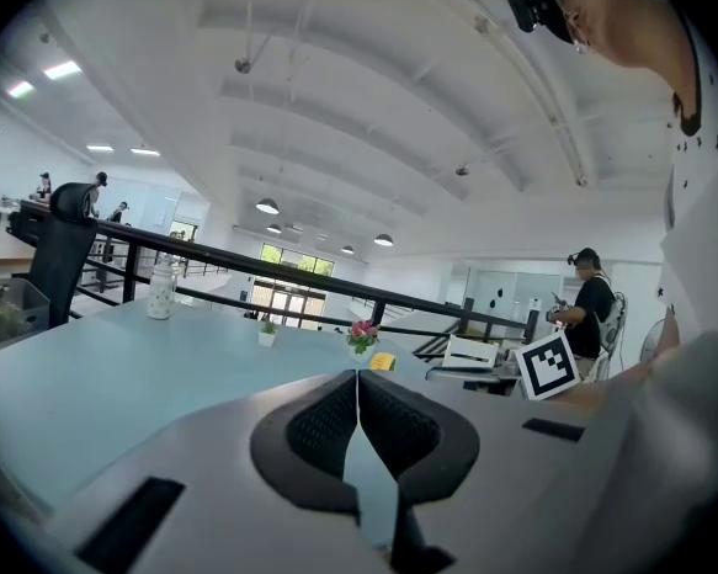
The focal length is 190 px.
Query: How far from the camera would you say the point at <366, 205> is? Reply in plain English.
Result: 5.43 meters from the camera.
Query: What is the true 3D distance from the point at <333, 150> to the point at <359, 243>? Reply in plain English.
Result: 3.59 meters
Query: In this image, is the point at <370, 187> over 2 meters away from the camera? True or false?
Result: true
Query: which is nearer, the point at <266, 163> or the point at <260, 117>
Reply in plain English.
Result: The point at <260, 117> is closest.
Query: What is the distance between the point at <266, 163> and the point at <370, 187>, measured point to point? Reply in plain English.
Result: 2.76 meters
